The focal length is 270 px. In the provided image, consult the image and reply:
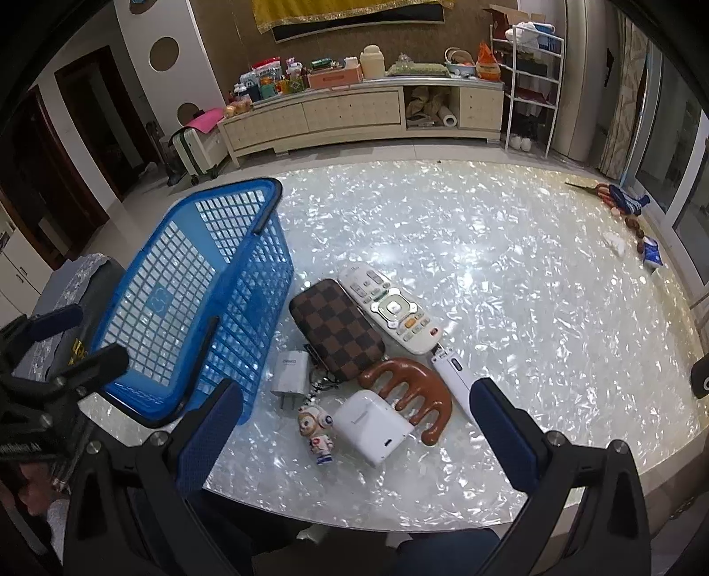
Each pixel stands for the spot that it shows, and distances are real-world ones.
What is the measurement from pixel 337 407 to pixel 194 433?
203mm

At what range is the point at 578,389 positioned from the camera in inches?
8.31

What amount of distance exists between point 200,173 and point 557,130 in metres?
2.43

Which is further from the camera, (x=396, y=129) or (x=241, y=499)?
(x=396, y=129)

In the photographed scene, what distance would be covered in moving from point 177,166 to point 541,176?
2.46 m

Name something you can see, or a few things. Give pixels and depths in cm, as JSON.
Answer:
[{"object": "slim white stick", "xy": [452, 372], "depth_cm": 24.1}, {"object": "checkered pouch", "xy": [336, 328], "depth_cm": 26.8}, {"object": "white remote", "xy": [390, 313], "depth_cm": 27.6}, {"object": "pearly table", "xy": [509, 275], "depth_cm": 30.7}, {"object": "white charger plug", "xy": [290, 375], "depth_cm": 25.4}, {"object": "white case", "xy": [372, 426], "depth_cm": 21.2}]

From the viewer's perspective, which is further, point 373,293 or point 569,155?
point 569,155

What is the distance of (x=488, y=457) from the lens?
0.20 meters

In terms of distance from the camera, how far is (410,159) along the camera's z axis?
1.31 metres

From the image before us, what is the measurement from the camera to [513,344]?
0.26 metres

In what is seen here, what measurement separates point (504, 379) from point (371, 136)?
1579 millimetres

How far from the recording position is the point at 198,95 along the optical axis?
135.3 cm

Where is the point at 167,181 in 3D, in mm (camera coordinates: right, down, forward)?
(-1779, -1124, 1900)

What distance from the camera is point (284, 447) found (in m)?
0.24

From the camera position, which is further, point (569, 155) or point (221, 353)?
point (569, 155)

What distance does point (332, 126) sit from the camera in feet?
4.46

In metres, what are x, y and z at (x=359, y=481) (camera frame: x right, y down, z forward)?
(0.002, 0.166, 0.210)

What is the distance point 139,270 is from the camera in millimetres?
246
